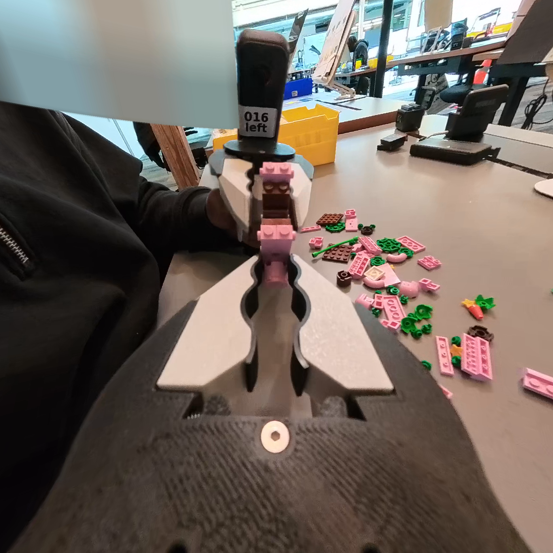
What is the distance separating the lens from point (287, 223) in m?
0.124

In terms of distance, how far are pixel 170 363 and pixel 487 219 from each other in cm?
39.5

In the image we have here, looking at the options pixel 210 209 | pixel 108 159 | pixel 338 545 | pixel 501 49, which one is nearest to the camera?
pixel 338 545

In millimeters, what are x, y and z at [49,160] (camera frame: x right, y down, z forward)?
(-222, -113, 227)

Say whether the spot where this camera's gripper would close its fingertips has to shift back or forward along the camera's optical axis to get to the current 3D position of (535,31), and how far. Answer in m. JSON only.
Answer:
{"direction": "forward", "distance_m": 0.140}

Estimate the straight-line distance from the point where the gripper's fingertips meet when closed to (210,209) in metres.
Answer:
0.175

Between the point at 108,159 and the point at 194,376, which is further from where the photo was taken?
the point at 108,159

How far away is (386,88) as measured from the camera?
4243mm

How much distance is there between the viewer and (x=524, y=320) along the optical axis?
192 mm

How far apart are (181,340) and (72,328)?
5.99 inches

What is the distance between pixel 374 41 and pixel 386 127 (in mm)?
5535

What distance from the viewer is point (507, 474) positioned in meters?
0.128

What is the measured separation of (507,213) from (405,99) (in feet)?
16.923

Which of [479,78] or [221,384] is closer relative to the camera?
[221,384]

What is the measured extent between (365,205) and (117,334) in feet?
1.245

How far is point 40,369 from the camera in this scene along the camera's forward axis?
5.73 inches

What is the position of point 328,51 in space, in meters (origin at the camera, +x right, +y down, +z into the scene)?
(0.247, -1.065, 1.097)

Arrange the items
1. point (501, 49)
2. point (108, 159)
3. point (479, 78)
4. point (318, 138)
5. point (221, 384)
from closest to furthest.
point (221, 384) → point (108, 159) → point (318, 138) → point (501, 49) → point (479, 78)

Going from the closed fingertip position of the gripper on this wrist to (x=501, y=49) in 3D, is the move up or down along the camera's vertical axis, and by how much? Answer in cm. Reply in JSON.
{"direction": "up", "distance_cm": 156.3}

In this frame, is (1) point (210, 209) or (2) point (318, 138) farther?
(2) point (318, 138)

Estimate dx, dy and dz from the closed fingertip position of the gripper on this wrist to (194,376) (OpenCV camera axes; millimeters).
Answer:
(-23, 43, -87)

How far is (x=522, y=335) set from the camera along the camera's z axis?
183 millimetres

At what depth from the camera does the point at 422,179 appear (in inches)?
16.38

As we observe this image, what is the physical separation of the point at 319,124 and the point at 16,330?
1.860 ft

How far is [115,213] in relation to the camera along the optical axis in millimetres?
284

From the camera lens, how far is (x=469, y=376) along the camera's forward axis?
0.168 m

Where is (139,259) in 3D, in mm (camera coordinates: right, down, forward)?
(-162, -20, 276)
